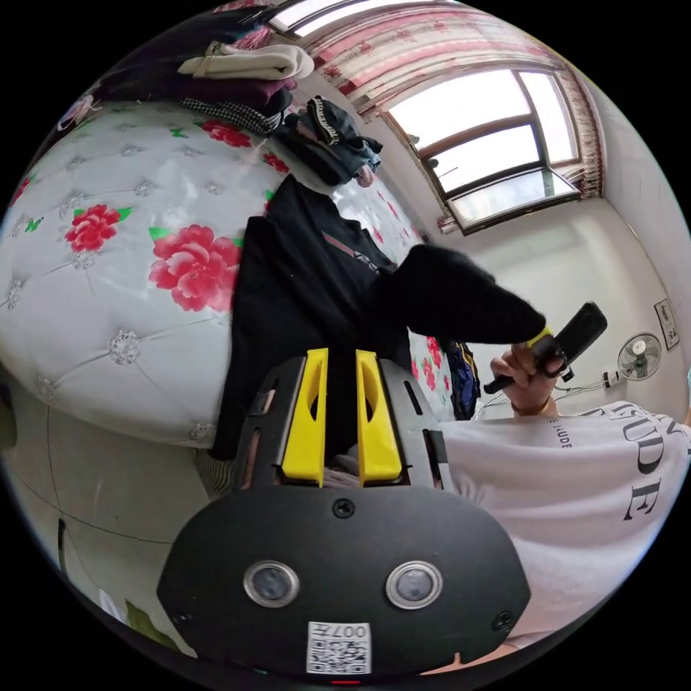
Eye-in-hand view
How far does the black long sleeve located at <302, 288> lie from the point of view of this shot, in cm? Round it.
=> It's roughly 26 cm from the lens.
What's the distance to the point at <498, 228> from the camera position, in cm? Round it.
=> Somewhere near 139 cm.
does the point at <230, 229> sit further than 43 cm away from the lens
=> no
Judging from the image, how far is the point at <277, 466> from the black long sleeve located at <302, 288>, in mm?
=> That's roughly 237 mm.
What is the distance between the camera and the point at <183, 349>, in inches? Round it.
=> 6 in.
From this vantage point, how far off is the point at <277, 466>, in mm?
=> Roughly 61 mm from the viewpoint.
